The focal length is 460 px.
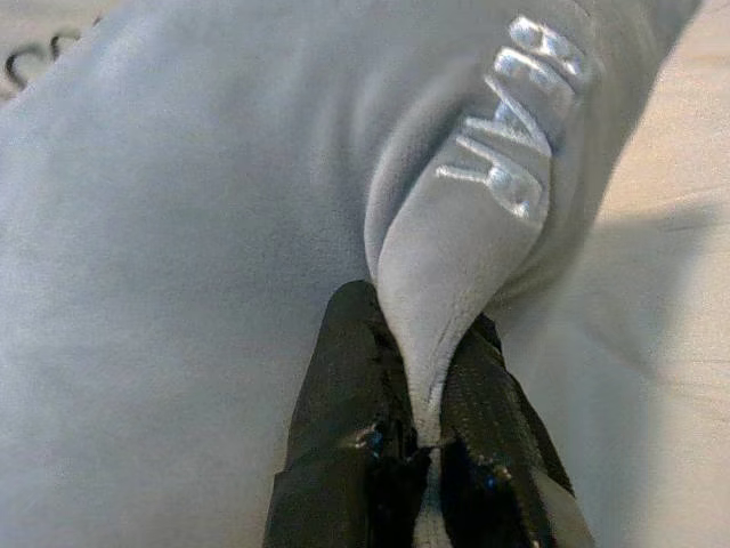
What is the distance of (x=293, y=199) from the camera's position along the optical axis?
106mm

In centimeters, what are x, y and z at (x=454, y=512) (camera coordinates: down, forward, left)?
(3.3, 6.2, -1.2)

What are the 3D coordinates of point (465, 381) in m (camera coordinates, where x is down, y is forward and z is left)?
(0.016, 0.065, -0.014)

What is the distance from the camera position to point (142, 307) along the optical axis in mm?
98

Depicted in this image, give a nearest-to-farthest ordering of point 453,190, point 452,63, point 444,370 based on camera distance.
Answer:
point 444,370 < point 453,190 < point 452,63

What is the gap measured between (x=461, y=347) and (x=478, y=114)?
0.059m

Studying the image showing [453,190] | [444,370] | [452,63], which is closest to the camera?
[444,370]

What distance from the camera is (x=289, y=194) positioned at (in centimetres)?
10.7

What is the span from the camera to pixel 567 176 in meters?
0.105

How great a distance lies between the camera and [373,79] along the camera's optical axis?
4.45 inches

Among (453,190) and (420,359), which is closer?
(420,359)

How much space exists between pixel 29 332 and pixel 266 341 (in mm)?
49

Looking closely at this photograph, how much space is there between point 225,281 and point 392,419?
56 millimetres

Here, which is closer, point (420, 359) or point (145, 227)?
point (420, 359)

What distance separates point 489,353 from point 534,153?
5.4cm

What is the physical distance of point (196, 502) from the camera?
81 millimetres

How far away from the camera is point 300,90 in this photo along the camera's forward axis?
0.114 metres

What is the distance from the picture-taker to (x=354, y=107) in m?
0.111

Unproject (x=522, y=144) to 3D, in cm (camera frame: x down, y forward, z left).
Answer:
(-2.8, 10.2, -3.5)

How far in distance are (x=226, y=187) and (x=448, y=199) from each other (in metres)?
0.052

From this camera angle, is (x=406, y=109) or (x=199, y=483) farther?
(x=406, y=109)

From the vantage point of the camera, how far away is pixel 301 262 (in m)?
0.102

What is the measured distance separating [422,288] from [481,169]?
33mm
